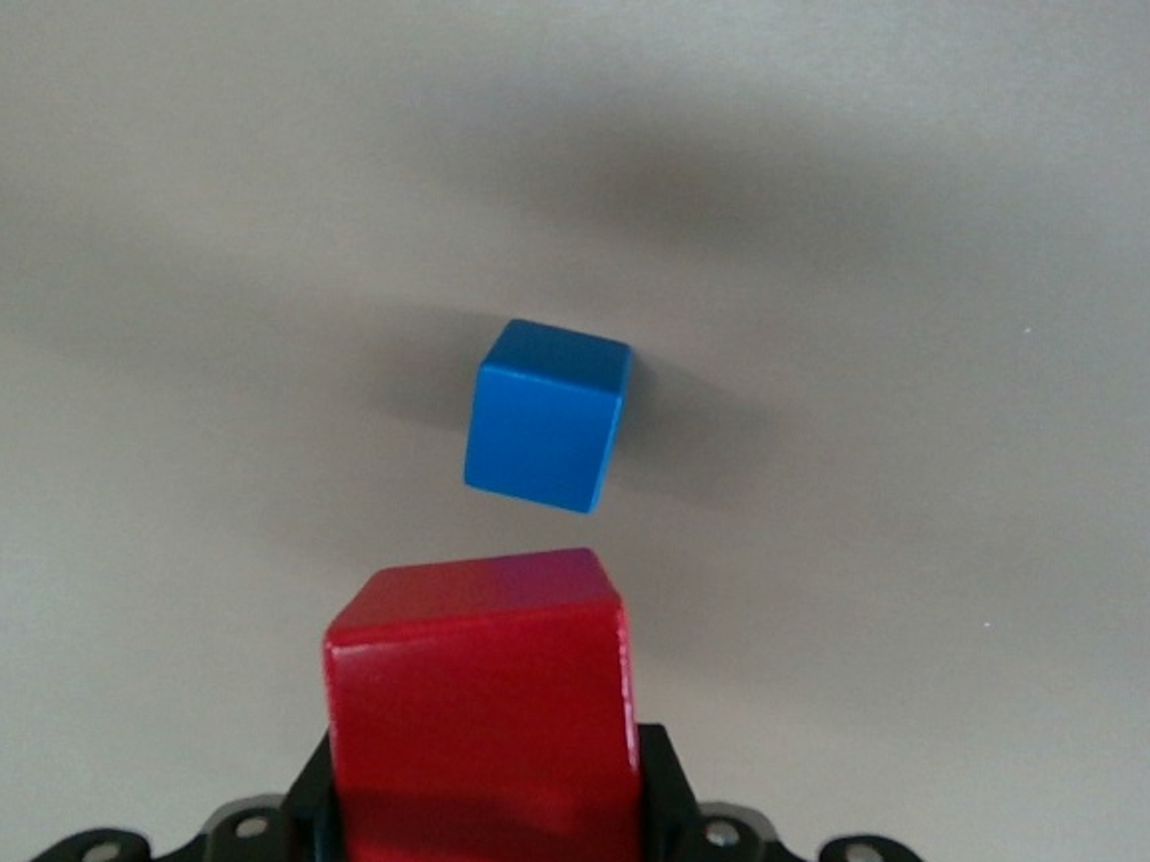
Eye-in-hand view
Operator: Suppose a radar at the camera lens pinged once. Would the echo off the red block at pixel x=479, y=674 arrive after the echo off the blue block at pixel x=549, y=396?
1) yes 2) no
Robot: 2
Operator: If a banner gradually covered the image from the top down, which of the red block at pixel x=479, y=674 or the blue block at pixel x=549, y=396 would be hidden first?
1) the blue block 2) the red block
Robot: 1
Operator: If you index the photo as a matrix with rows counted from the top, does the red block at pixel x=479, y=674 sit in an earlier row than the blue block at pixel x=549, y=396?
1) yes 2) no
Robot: 2
